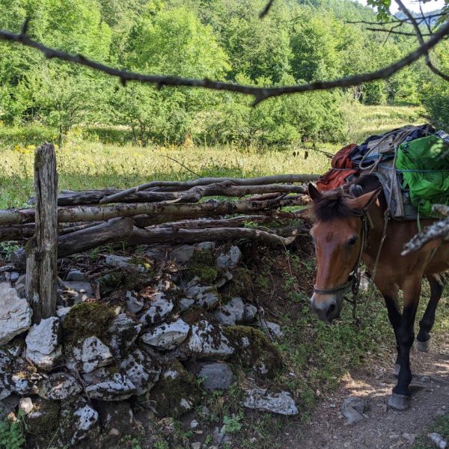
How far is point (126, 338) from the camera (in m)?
3.682
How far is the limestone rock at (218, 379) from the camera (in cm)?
389.5
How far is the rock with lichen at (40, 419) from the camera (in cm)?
328.5
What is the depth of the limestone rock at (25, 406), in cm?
331.5
